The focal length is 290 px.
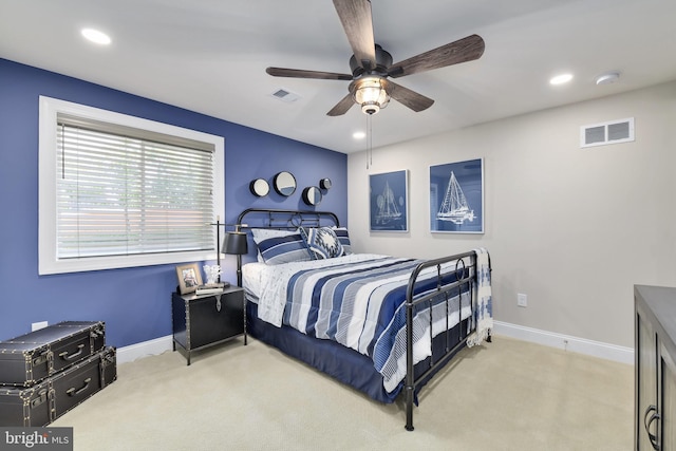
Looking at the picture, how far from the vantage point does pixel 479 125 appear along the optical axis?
137 inches

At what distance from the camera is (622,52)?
6.68 feet

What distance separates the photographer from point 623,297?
2676mm

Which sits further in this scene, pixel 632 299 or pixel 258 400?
pixel 632 299

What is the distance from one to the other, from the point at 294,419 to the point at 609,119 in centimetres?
369

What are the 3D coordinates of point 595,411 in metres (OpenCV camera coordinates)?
(1.71, 1.24, 1.94)

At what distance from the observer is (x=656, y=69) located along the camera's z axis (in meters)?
2.25

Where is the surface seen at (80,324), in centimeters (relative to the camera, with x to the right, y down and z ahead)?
(-196, 76, 222)

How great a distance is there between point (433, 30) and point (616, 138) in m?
2.19

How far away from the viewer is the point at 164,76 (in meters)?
2.40

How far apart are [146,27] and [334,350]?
8.36 feet

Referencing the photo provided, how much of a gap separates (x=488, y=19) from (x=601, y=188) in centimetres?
210

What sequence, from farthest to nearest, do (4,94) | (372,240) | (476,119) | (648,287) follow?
(372,240), (476,119), (4,94), (648,287)

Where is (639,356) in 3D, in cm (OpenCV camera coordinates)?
(126, 55, 122)

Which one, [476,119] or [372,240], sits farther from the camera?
[372,240]

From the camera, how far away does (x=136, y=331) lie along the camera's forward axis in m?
2.73

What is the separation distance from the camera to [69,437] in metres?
1.72

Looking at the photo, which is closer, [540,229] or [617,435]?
[617,435]

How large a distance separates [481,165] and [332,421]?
10.1 ft

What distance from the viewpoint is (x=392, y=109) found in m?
3.07

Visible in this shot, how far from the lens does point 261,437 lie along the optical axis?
1.73 meters

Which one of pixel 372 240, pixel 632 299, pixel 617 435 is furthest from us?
pixel 372 240

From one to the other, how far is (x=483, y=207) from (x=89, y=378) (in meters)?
4.00
